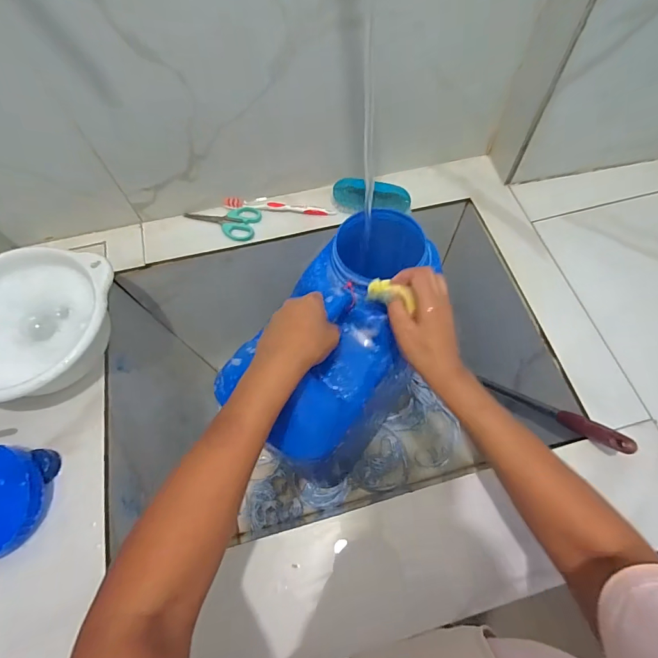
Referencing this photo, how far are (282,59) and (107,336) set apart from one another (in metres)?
0.422

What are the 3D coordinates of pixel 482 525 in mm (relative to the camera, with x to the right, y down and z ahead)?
(176, 224, 440)

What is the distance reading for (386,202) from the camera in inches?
24.39

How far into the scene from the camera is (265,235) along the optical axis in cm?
62.7

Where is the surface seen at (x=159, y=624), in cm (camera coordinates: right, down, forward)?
(-10.4, 18.3, 24.8)

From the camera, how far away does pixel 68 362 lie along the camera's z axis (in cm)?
46.6

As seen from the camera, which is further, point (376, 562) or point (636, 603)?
point (376, 562)

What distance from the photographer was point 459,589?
1.373 ft

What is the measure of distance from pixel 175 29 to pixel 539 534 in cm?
63.2

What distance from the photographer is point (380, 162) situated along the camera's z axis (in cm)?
64.4

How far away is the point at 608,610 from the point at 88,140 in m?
0.705

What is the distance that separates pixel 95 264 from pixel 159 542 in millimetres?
380

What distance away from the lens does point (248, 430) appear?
322mm

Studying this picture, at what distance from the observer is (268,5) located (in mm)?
444

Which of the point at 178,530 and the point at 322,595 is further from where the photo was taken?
the point at 322,595

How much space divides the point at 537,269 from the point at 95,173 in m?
0.640

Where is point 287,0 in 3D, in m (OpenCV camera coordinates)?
(-0.044, -0.361, 0.442)

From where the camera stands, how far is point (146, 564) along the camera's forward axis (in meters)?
0.262

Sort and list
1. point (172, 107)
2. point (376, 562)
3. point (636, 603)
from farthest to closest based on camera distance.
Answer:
point (172, 107)
point (376, 562)
point (636, 603)

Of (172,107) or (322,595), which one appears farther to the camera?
(172,107)

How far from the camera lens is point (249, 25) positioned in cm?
45.6

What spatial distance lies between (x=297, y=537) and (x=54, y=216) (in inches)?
22.59

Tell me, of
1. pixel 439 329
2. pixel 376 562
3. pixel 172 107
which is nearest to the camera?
pixel 439 329
